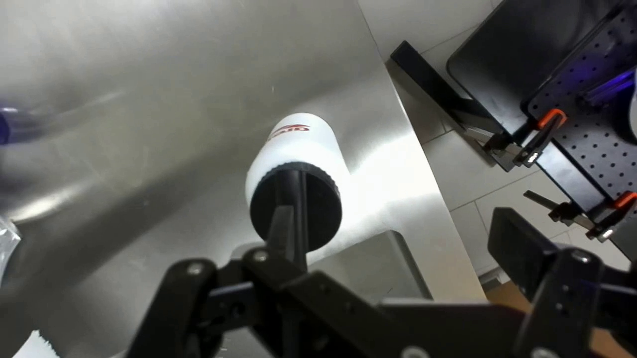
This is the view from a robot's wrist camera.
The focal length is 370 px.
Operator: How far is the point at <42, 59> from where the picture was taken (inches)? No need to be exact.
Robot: 18 inches
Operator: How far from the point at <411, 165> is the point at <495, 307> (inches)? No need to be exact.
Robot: 16 inches
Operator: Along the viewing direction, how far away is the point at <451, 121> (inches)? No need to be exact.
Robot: 57 inches
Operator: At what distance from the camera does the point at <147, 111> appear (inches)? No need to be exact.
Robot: 19 inches
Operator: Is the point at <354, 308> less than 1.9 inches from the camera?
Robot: No
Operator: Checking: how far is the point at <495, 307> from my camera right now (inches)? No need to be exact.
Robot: 4 inches
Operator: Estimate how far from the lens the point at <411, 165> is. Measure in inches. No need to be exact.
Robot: 20 inches
